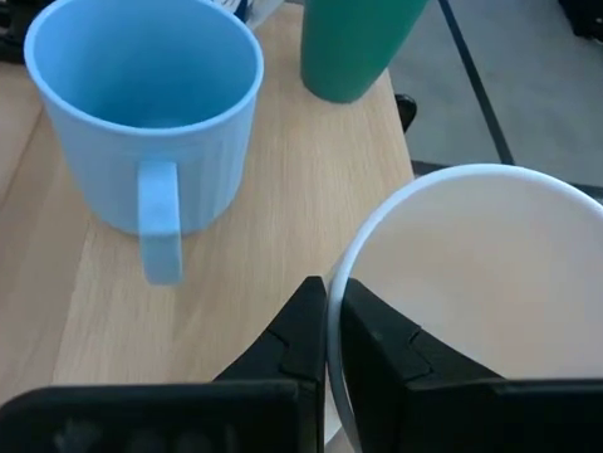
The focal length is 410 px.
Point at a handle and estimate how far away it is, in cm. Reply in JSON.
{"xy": [158, 201], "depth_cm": 13.7}
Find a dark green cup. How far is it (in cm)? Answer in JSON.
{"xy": [357, 30], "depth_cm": 24.4}
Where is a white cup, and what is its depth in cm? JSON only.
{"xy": [494, 253], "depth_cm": 13.9}
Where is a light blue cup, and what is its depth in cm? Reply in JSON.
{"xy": [145, 67], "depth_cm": 19.4}
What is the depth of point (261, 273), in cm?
21.8
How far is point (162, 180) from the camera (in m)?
0.141
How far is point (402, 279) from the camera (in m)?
0.144
